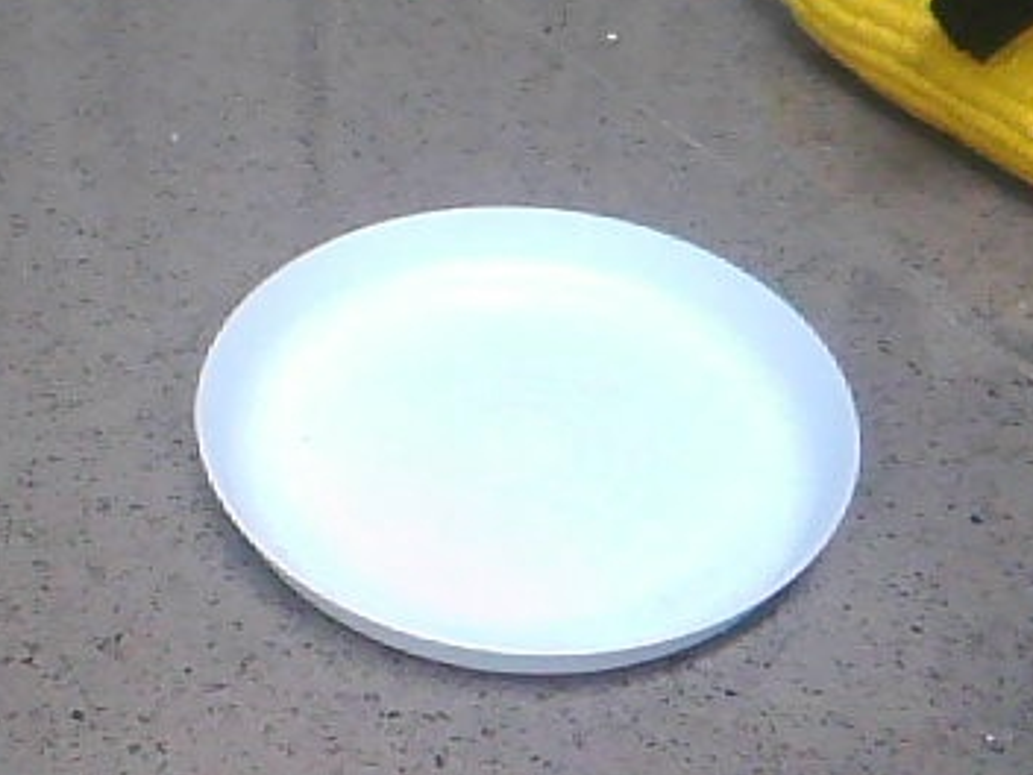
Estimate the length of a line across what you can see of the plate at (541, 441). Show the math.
True size ≈ 17.9 cm
Opposite edges: (201, 440), (858, 440)
Size in the image = 858 - 201 = 657 px
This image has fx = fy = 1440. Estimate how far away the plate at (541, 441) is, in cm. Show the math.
Distance = focal length × true size / size in the image = 1440 × 17.9 / 657 = 39.2 cm
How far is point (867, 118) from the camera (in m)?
0.531
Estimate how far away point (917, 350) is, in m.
0.444
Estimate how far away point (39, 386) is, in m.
0.429
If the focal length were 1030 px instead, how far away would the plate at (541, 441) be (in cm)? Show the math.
Distance = focal length × true size / size in the image = 1030 × 17.9 / 657 = 28.1 cm
